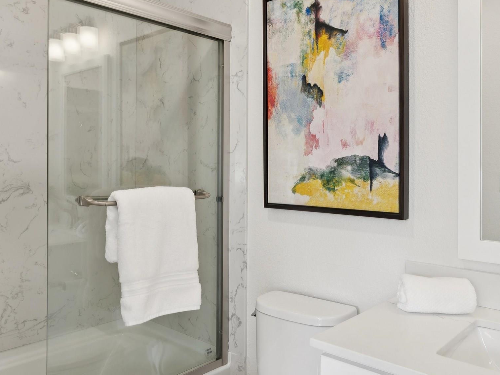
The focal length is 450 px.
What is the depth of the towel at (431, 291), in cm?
125.7
